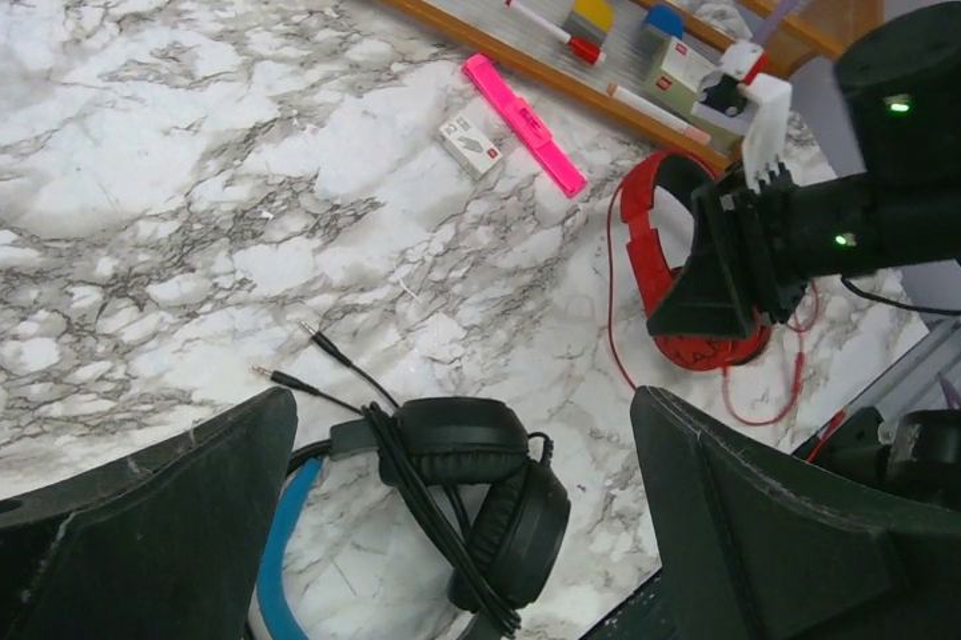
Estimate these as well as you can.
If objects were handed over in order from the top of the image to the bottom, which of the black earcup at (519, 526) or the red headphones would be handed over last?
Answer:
The black earcup.
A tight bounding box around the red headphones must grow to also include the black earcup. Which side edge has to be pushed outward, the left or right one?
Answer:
Left.
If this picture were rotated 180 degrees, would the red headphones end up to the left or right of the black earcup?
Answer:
Left.
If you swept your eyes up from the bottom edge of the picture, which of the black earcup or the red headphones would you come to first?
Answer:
The black earcup.
